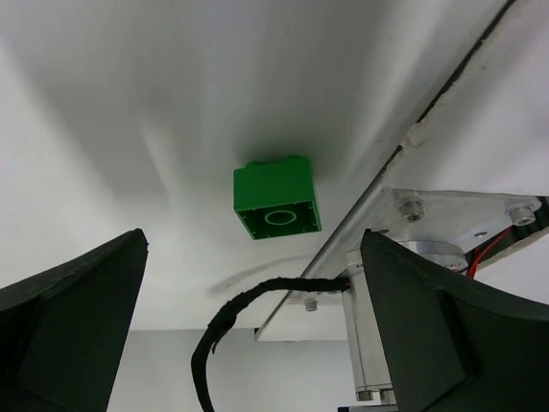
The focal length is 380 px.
For someone standing behind the camera and looking the same way, is the metal base plate at (458, 219) to their right or left?
right
Turn this picture through a half turn: is the metal base plate at (458, 219) then on the left or right of it?
left
